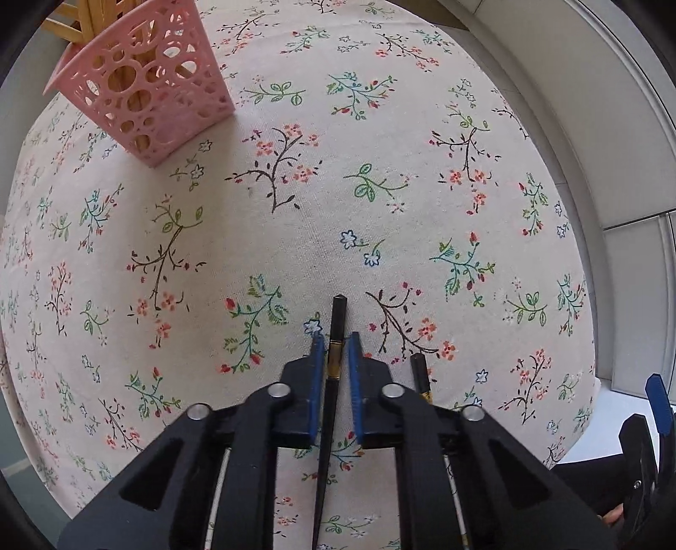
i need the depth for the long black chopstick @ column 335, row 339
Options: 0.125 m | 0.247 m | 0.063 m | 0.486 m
0.125 m
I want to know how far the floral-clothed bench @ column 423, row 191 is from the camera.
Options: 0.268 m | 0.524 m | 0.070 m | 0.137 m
0.137 m
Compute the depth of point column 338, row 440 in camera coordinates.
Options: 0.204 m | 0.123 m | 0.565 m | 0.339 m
0.123 m
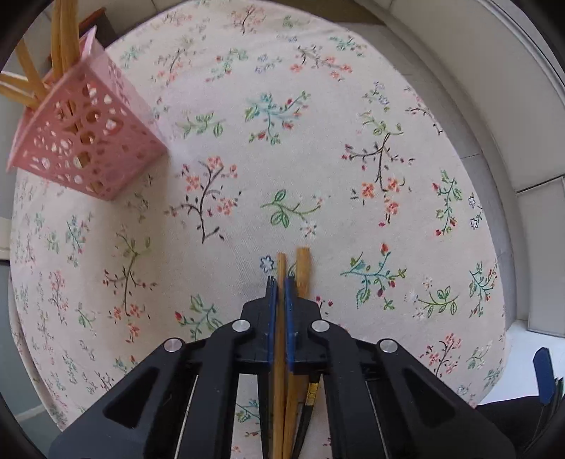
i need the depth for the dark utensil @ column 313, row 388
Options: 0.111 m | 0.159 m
0.111 m
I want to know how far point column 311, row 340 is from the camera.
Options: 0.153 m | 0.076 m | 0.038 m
0.076 m
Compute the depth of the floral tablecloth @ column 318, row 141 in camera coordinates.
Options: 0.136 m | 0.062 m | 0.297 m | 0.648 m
0.136 m
